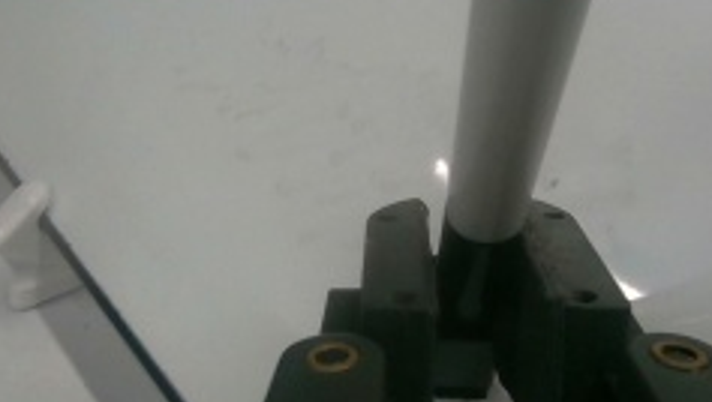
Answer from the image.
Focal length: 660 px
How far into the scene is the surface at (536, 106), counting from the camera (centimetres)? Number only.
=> 7.2
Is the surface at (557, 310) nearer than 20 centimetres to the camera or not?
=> Yes.
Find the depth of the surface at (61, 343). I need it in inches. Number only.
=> 7.5
